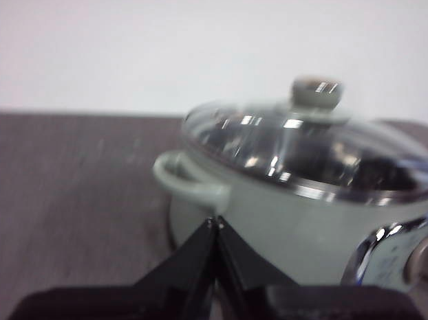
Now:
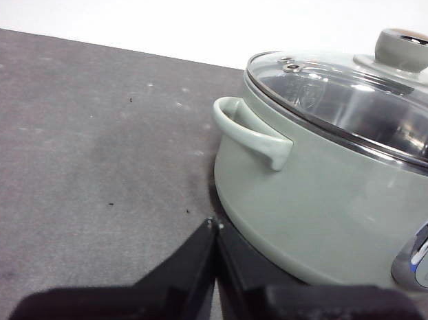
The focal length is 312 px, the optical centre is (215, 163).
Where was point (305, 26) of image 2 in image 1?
[240, 70]
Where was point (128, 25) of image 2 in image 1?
[72, 90]
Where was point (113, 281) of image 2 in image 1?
out of view
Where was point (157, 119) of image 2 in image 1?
[110, 178]
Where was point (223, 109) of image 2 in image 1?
[166, 166]
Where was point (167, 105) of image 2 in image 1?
[119, 162]
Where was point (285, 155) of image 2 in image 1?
[225, 202]
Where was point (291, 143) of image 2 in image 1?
[228, 190]
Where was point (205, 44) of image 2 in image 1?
[151, 98]
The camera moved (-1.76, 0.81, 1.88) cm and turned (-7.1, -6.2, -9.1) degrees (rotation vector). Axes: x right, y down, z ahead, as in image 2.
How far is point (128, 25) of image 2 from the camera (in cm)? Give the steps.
Match in image 1: (72, 90)
Lens distortion: small
Corrected for the turn = (72, 90) rotated by (7.1, 6.2, 9.1) degrees = (122, 32)
Shift in y = 32 − 25 = 7 px, too small to triangulate
Depth ≈ 70.1 cm
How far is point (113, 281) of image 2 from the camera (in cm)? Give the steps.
Match in image 1: out of view, so can't triangulate
Depth ≈ 23.8 cm
